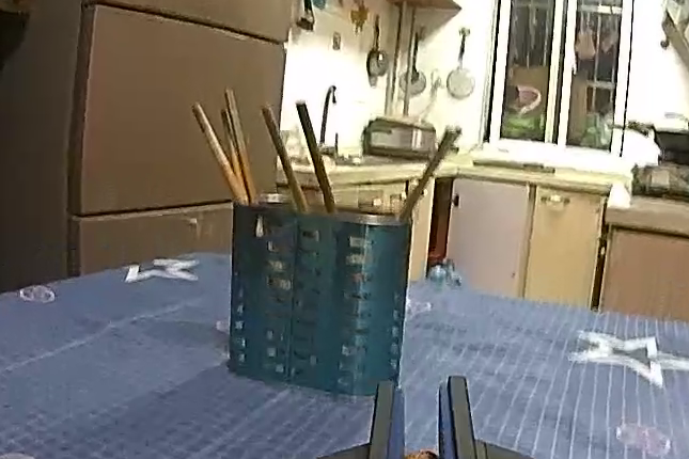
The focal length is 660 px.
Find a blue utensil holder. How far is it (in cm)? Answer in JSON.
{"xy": [314, 286], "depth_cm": 48.2}
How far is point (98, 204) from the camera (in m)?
1.004
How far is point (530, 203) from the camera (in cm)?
312.5
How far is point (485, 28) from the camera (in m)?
3.590
